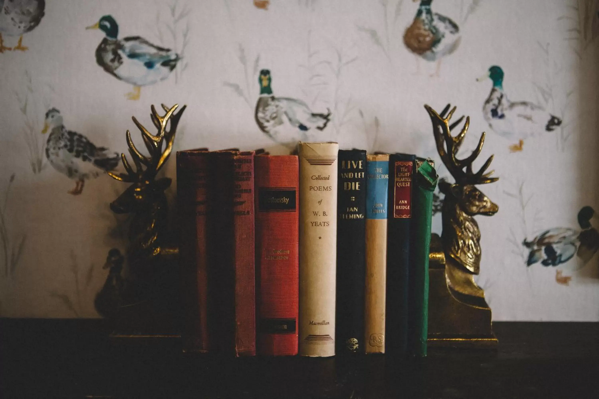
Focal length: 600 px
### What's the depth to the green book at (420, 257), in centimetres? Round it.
58 centimetres

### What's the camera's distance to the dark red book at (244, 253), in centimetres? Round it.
57 centimetres

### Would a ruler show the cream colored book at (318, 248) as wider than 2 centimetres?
yep

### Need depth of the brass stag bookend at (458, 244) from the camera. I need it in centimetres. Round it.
63 centimetres

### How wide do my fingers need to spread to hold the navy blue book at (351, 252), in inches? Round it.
1 inch

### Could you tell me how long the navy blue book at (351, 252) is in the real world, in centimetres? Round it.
19 centimetres

